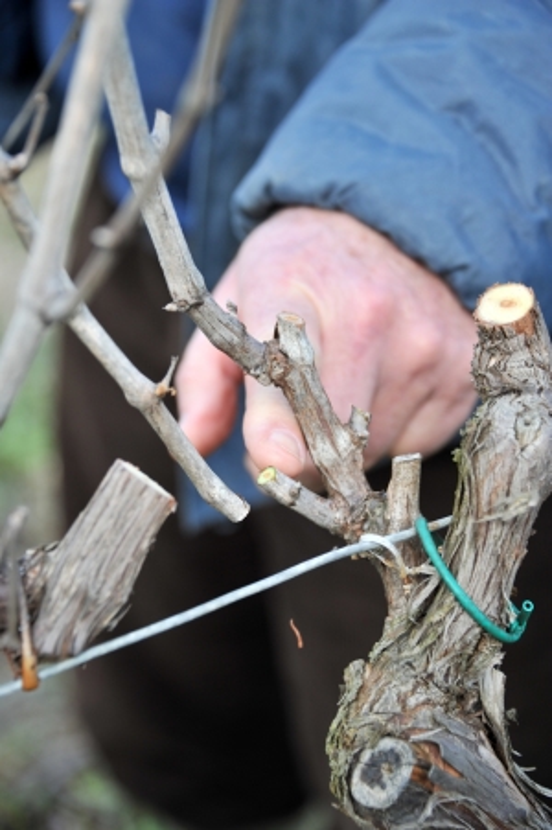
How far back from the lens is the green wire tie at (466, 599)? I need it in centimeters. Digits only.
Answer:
38.5
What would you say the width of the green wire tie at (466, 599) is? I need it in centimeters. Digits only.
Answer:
0.4
